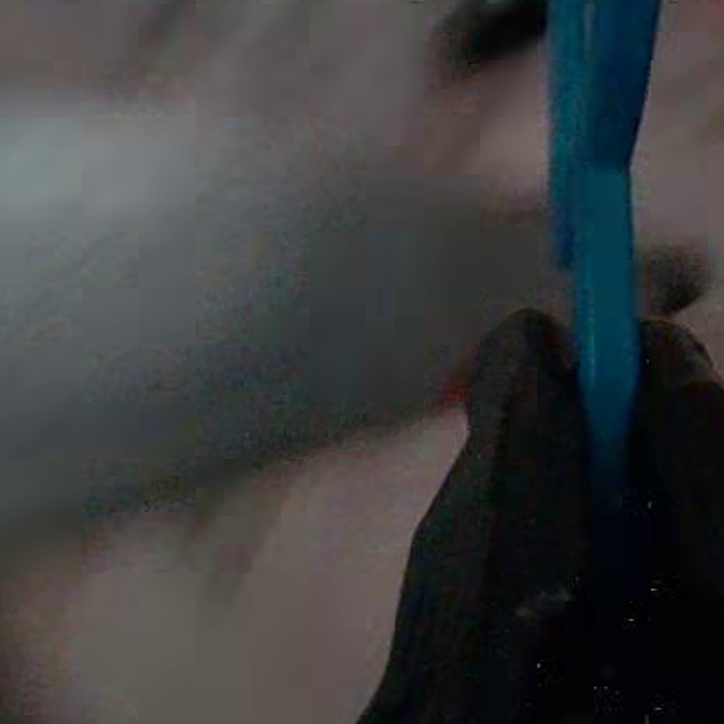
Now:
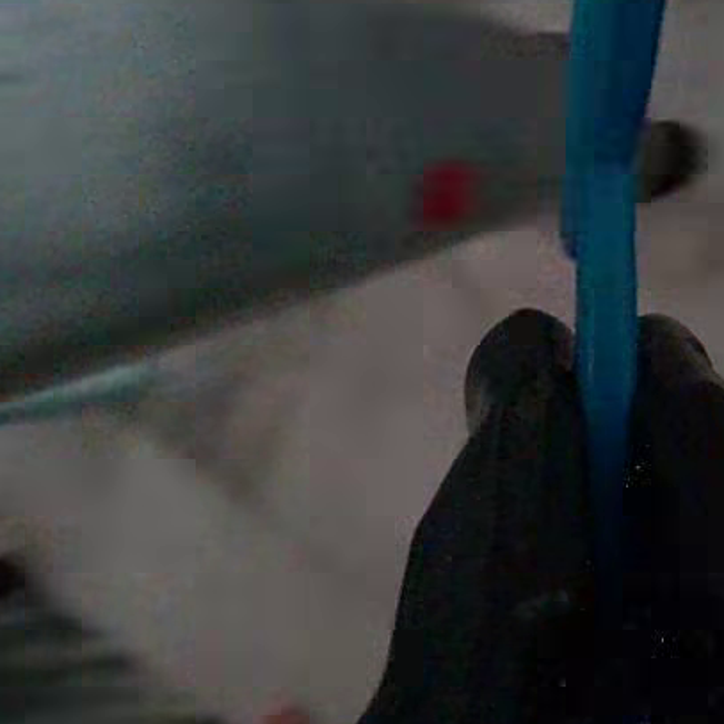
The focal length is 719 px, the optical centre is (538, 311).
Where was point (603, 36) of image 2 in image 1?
on the gripper
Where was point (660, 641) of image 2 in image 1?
on the gripper
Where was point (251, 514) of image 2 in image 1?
[225, 642]
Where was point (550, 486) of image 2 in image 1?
on the gripper
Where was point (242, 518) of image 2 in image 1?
[215, 646]
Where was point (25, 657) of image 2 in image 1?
out of view
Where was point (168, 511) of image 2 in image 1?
[137, 635]
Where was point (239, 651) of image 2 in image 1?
out of view
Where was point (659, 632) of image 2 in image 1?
on the gripper
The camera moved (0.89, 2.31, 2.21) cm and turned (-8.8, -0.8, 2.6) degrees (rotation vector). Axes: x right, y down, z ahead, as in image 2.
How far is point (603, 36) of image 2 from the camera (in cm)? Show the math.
Same point in image 1: it moves with the camera, so can't triangulate
Depth ~ 7.2 cm
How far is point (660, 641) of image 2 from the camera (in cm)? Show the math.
Same point in image 1: it moves with the camera, so can't triangulate
Depth ~ 6.3 cm
